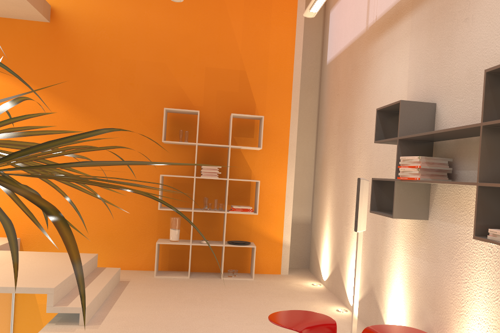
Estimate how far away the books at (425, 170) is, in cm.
317.0
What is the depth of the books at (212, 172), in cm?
620.7
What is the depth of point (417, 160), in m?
3.16
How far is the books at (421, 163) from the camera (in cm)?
317.7
